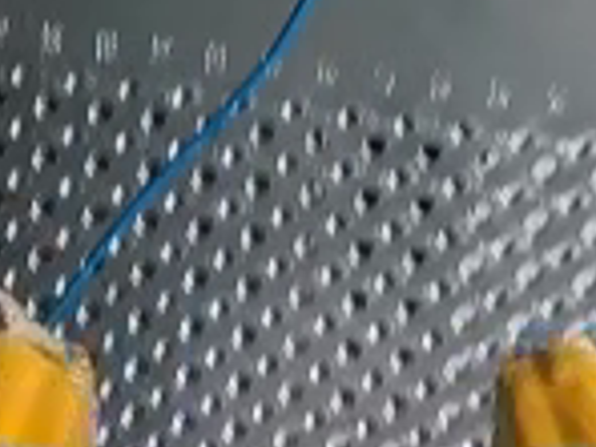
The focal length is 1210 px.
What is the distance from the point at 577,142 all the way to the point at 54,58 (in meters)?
0.186

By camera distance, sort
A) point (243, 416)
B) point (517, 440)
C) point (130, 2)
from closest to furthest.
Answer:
point (517, 440), point (130, 2), point (243, 416)

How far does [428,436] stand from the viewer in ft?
1.497

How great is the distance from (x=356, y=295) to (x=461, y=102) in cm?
8.2

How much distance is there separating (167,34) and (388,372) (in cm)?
14.8

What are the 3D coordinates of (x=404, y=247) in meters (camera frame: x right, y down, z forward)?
(0.038, 0.009, 0.435)

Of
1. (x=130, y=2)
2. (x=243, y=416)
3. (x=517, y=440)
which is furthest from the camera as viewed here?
(x=243, y=416)

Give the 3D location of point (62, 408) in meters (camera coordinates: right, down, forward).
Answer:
(-0.025, 0.019, 0.127)

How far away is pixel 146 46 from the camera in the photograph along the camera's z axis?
0.425 meters

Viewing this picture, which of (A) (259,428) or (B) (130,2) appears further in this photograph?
(A) (259,428)

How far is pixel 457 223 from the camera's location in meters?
0.429

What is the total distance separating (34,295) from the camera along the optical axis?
46.0 centimetres

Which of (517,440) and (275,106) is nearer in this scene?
(517,440)

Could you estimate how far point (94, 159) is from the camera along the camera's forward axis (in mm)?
443

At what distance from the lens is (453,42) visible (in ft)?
1.347

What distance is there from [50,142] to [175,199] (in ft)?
0.164

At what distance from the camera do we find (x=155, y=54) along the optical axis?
16.75 inches

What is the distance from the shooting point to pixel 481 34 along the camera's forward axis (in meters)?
0.409

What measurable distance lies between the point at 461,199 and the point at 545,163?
0.104ft

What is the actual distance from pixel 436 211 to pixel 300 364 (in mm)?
79

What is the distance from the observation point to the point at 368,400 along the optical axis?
454 millimetres

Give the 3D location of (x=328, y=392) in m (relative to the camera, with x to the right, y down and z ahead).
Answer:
(0.011, 0.063, 0.455)
